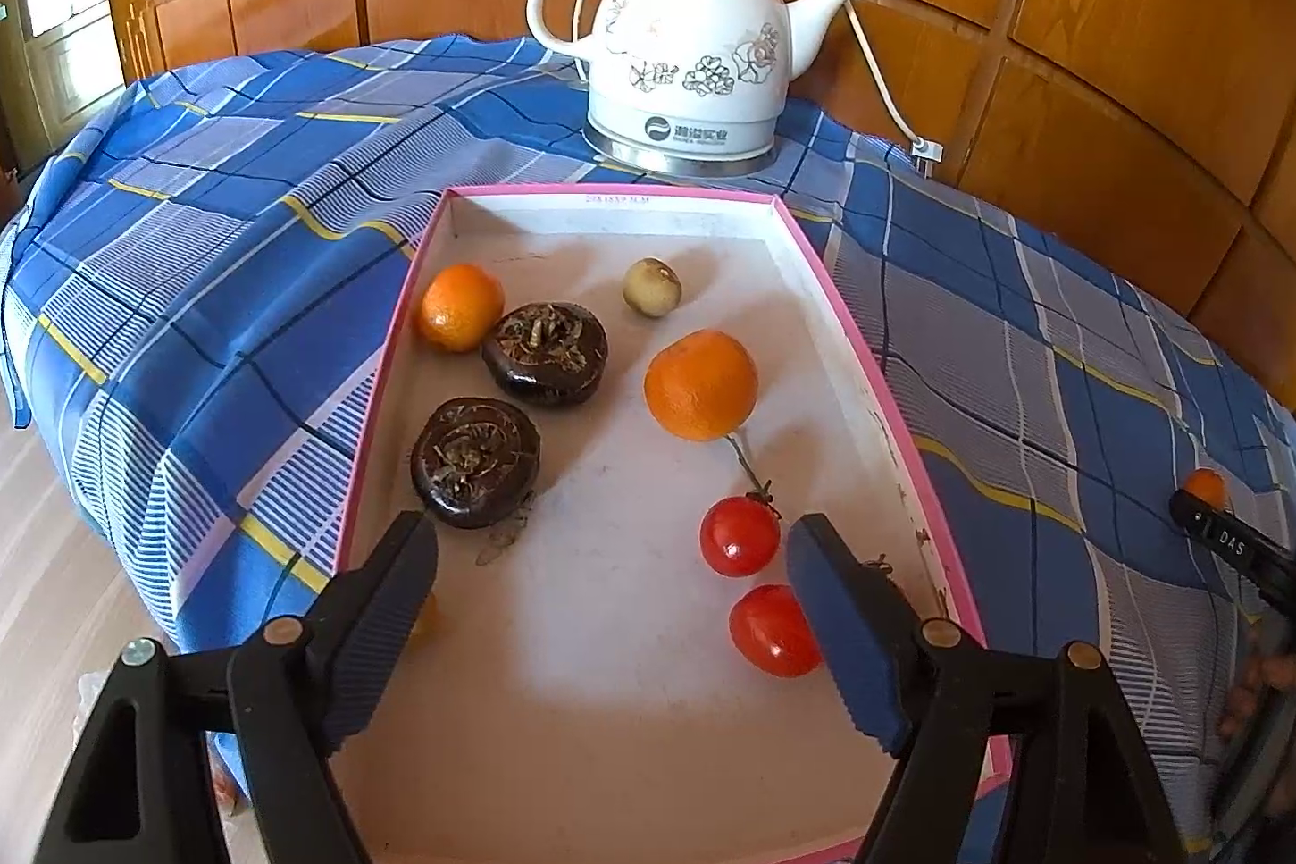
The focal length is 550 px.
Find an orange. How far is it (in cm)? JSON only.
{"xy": [701, 386], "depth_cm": 18.3}
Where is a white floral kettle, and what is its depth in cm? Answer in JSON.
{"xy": [696, 47], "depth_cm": 30.0}
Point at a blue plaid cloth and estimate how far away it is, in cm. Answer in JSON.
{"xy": [200, 273], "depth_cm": 23.6}
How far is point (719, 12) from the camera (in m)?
0.289
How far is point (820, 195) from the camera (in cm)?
36.3
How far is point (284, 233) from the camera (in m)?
0.271
